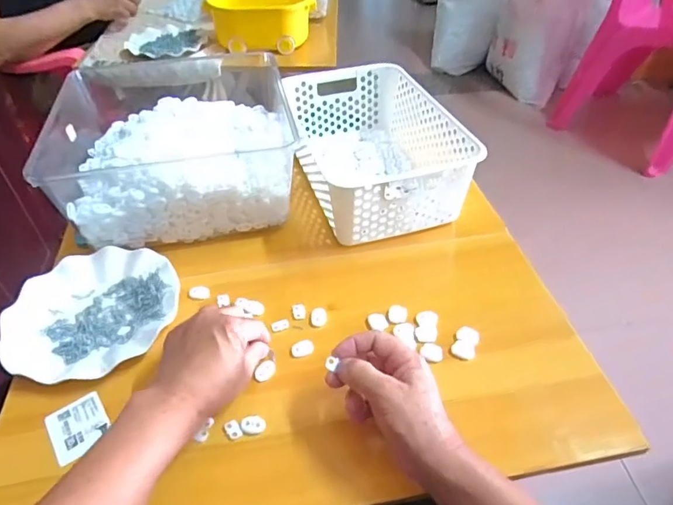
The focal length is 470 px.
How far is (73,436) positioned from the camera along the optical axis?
17.37 inches

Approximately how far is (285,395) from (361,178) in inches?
14.65

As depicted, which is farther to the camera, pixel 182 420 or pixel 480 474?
pixel 182 420

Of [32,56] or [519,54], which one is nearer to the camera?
[32,56]

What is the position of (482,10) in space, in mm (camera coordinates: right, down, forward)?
(602, -999, 1936)

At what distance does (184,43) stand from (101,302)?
770 millimetres

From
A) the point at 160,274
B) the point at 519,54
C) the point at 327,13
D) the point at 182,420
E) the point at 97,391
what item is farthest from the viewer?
the point at 519,54

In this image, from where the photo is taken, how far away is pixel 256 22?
1.040 meters

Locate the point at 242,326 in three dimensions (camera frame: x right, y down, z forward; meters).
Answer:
(-0.087, 0.068, 0.434)

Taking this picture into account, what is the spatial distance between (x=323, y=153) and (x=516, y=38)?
1478 mm

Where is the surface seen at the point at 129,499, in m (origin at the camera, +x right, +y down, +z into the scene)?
(-0.144, 0.172, 0.328)

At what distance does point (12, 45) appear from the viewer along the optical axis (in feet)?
3.514

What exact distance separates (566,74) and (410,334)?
1762 mm

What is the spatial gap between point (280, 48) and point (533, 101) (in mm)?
1280

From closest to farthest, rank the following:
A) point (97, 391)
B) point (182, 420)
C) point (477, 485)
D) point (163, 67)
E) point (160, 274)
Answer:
point (477, 485) < point (182, 420) < point (97, 391) < point (160, 274) < point (163, 67)

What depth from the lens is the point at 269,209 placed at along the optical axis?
2.009ft

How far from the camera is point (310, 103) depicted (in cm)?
76.2

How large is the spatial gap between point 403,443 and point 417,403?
0.031m

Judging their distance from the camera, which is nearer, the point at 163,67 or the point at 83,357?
the point at 83,357

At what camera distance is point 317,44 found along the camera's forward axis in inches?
51.15

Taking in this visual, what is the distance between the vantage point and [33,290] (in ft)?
1.785

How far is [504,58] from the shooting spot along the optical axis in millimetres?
1920

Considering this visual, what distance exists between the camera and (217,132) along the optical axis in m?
0.631
